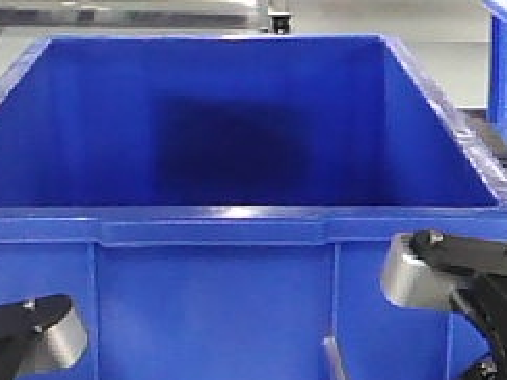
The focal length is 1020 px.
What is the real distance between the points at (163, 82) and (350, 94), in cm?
18.5
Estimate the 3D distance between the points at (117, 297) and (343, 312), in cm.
13.0
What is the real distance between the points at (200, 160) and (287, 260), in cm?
45.8
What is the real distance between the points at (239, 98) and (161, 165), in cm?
10.5
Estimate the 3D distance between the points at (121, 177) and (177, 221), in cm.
48.8
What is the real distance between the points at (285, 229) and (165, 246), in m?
0.073
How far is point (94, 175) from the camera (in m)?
1.020
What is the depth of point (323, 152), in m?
1.024
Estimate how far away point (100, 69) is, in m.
0.994
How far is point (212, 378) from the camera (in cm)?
59.5
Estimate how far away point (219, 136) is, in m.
1.017
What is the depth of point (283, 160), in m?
1.025
